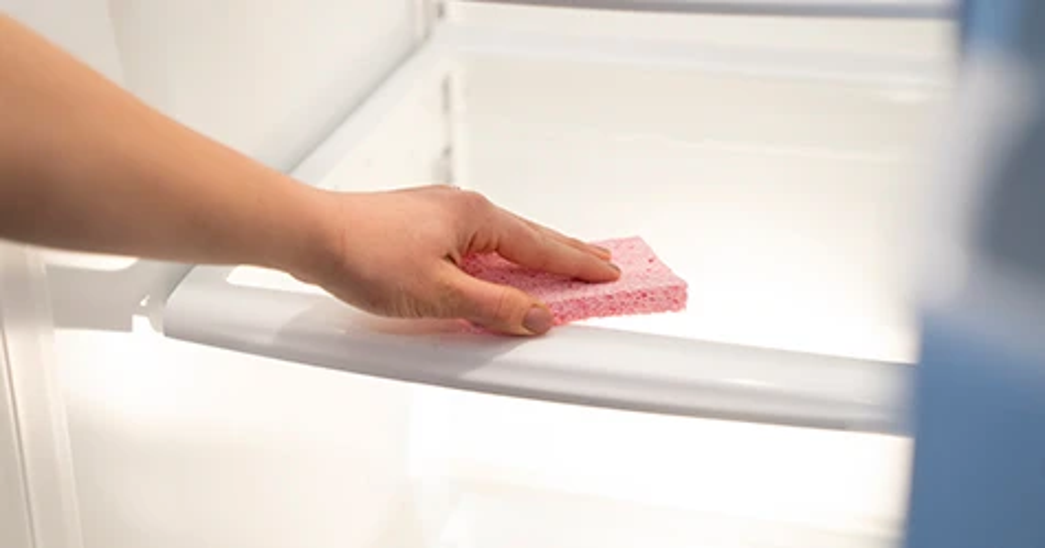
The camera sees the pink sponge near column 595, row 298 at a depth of 913mm.
